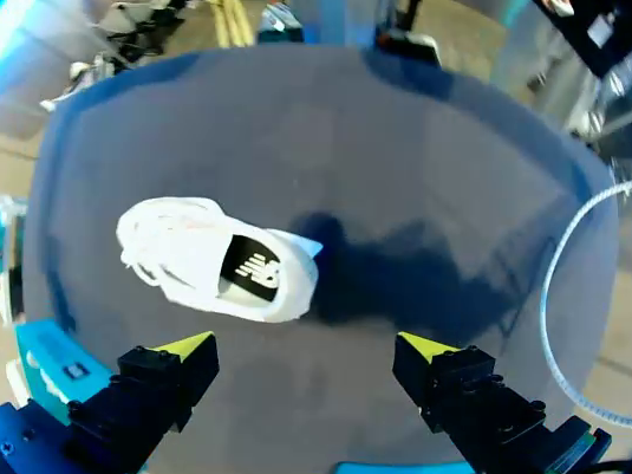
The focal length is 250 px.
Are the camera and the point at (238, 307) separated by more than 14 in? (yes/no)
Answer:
no
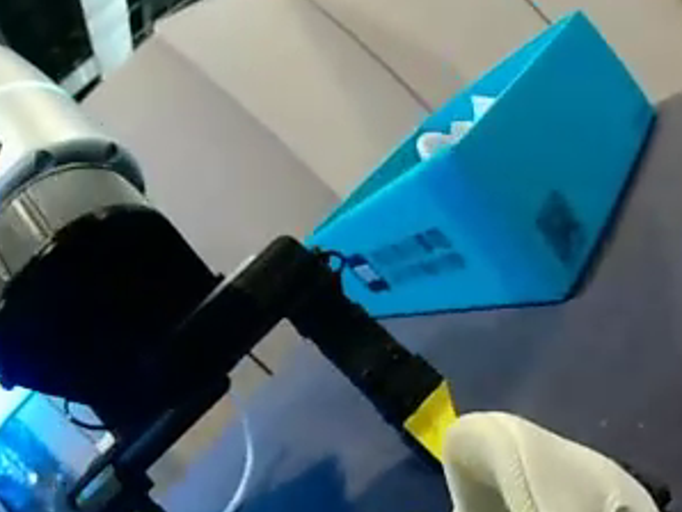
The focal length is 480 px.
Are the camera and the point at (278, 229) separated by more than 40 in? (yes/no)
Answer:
yes
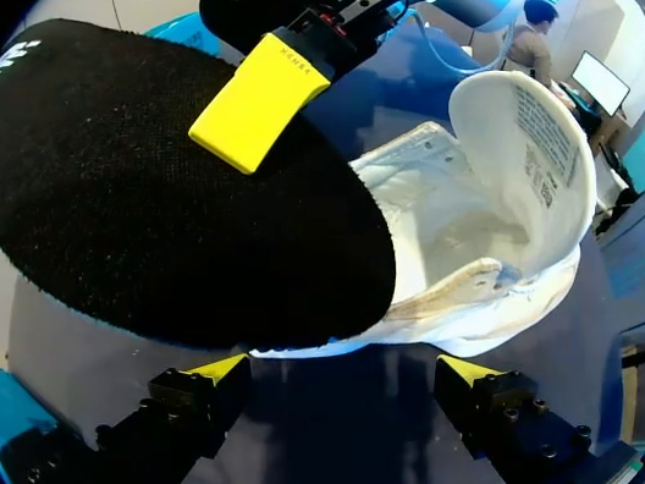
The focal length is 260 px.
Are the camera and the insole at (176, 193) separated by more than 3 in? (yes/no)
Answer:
no
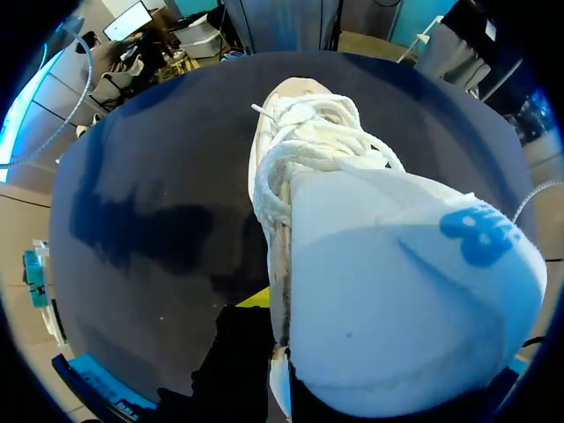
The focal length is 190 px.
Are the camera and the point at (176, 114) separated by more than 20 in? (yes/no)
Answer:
no
